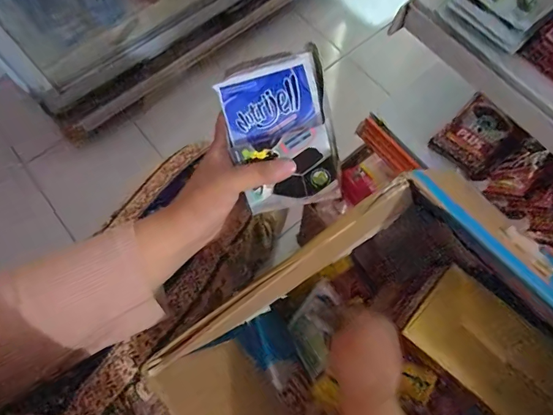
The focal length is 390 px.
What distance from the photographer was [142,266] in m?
0.332

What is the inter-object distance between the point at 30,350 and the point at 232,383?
0.610ft

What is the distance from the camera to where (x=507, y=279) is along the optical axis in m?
0.418

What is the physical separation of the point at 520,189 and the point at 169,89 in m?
0.849

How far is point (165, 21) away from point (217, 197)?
793mm

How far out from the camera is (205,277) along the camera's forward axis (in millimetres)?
412

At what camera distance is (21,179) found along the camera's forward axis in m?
1.030

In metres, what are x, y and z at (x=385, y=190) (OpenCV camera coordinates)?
(0.075, -0.011, 0.266)

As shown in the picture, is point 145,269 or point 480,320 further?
point 480,320

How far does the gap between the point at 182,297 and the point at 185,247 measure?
7.0 centimetres

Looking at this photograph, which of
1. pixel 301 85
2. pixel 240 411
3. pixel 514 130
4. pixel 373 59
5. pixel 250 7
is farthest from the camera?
pixel 373 59

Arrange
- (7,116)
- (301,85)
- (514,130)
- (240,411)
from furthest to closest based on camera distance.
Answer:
(7,116) > (514,130) > (240,411) > (301,85)

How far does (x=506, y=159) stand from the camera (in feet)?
1.604

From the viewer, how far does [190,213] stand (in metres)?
0.327

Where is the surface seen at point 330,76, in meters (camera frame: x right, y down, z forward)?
(0.167, -0.404, 1.200)

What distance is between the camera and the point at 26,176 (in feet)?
3.373

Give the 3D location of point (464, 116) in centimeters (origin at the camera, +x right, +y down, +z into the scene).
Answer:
(25.3, -12.2, 52.2)

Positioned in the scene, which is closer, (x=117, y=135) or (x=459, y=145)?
(x=459, y=145)

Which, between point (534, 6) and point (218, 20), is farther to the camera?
point (218, 20)

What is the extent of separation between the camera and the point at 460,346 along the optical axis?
43.6 cm

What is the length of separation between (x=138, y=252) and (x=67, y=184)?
34.99 inches

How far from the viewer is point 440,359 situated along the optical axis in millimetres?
445

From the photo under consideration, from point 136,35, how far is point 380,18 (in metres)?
0.858
